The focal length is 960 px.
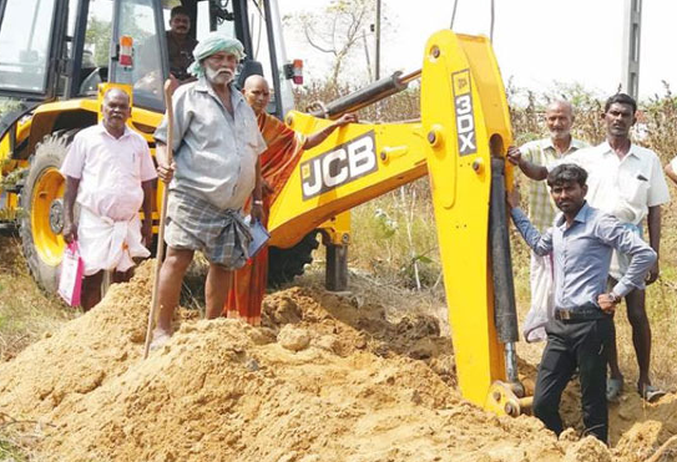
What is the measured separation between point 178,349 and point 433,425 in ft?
4.42

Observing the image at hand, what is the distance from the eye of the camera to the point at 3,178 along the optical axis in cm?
801

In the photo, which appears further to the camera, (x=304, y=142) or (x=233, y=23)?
(x=233, y=23)

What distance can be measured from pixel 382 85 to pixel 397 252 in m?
4.78

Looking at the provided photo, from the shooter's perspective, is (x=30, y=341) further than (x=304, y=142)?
Yes

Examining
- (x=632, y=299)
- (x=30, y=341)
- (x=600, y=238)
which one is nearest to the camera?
(x=600, y=238)

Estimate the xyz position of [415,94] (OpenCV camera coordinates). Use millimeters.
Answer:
(1254, -2226, 15516)

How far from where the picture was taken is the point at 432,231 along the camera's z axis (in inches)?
412

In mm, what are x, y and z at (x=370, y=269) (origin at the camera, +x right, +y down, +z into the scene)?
(332, 394, 9824)

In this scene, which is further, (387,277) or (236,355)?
(387,277)

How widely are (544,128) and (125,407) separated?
8.14m

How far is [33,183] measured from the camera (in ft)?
25.2

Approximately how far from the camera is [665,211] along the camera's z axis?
29.1 feet

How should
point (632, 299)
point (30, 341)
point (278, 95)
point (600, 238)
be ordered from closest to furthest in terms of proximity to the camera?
point (600, 238) → point (632, 299) → point (30, 341) → point (278, 95)

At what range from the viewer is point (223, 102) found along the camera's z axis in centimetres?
521

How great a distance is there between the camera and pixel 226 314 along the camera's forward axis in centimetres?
609

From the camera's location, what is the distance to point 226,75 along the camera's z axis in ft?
16.9

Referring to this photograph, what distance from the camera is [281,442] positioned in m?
3.99

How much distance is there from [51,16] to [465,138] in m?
4.69

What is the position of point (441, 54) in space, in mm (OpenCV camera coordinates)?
(518, -887, 4776)

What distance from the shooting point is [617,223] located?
4384mm

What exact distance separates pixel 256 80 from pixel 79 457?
2.73 meters

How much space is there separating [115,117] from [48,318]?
64.3 inches
